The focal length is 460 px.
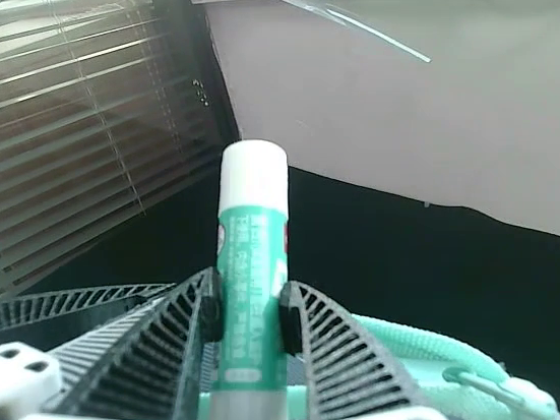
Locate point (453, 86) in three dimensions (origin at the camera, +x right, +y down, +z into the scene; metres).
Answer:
(0.163, -0.116, 0.441)

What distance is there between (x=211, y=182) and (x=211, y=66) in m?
0.196

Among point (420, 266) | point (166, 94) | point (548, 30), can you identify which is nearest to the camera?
point (548, 30)

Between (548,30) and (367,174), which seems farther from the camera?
(367,174)

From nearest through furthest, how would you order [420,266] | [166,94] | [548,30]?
[548,30]
[420,266]
[166,94]

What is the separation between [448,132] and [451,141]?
0.011 metres

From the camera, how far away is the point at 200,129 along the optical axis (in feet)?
2.524

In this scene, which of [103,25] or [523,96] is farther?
[103,25]

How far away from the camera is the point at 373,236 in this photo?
0.555m

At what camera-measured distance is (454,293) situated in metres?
0.447

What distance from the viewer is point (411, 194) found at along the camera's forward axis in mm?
577

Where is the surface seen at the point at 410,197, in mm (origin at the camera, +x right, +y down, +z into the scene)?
(163, -15, 583)

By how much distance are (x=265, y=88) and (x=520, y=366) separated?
46.9 centimetres

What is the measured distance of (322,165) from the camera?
680mm

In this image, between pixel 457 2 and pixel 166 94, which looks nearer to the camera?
pixel 457 2

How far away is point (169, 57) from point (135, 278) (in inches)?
12.94

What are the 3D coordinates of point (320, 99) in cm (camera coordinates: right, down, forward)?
(5.2, -14.2, 59.1)

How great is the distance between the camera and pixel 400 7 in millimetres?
424

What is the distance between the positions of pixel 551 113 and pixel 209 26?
462mm

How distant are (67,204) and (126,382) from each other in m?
0.611

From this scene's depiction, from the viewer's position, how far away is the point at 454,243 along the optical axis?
506 millimetres

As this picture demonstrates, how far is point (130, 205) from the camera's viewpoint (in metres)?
0.712

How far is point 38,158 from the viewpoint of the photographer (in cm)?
59.4
